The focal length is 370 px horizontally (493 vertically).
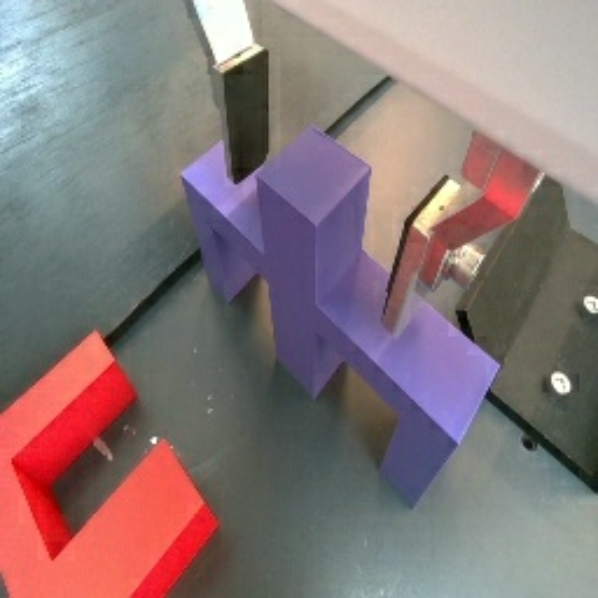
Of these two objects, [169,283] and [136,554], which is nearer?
[136,554]

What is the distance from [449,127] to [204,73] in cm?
20.3

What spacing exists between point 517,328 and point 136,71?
10.05 inches

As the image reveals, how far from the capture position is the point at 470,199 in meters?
0.097

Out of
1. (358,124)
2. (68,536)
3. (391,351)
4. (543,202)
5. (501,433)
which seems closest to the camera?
(391,351)

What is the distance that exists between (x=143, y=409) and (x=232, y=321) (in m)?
0.063

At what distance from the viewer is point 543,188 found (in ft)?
0.717

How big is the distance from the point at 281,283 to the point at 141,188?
0.118m

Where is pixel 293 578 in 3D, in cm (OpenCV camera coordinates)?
(0.1, 9.3, 16.2)

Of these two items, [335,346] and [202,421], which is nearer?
[335,346]

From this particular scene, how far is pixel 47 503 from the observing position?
0.557 ft

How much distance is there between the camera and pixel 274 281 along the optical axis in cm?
16.7

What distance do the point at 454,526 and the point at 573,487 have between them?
0.204 feet

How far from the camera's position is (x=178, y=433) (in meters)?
0.195

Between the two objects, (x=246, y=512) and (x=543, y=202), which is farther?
(x=543, y=202)

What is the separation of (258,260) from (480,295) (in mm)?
112

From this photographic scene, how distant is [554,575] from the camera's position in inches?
6.28

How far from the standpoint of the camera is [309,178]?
132mm

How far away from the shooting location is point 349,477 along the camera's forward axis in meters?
0.182

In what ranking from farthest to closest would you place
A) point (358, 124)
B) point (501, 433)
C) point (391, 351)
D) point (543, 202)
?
1. point (358, 124)
2. point (543, 202)
3. point (501, 433)
4. point (391, 351)

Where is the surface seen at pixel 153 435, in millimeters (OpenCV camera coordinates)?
(-74, 54, 195)

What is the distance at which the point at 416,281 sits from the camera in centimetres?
12.0

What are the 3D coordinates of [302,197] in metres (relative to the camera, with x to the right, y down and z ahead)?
(0.004, -0.027, 0.127)
